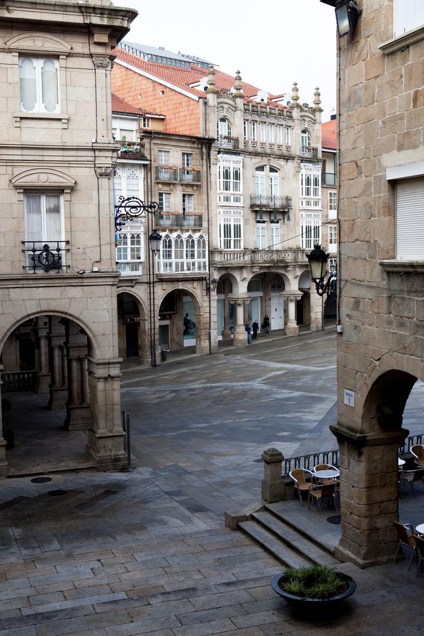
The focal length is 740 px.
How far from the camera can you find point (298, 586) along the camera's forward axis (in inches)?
460

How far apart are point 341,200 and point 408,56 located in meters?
2.86

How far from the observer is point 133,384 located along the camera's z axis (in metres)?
39.3

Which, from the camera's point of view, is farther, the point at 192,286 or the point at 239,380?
the point at 192,286

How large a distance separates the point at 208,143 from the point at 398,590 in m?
40.0

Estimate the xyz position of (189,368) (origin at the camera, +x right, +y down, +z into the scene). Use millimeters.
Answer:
(-1339, 2967, 43531)

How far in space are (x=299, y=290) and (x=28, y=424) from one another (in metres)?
33.9

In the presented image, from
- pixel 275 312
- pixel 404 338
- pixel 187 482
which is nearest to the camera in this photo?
pixel 404 338

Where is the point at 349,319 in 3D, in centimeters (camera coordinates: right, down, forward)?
(252, 3, 1348)

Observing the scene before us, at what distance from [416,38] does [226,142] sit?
39.6 m

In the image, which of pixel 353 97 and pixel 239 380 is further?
pixel 239 380

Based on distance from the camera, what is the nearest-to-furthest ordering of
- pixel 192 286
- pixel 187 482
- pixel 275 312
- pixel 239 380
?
pixel 187 482
pixel 239 380
pixel 192 286
pixel 275 312

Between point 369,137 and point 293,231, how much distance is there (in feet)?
140

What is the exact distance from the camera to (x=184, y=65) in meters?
58.0

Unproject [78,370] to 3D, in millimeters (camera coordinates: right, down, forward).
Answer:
(-4806, 1883, 26422)

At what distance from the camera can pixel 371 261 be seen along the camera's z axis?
500 inches

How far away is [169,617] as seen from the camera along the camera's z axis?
12008 mm

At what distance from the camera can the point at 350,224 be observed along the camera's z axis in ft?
43.5

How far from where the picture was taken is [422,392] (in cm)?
3084

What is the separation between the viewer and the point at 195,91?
164ft

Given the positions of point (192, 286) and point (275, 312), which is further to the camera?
point (275, 312)

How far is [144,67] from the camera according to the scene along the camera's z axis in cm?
5253

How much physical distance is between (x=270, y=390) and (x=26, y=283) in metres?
16.8
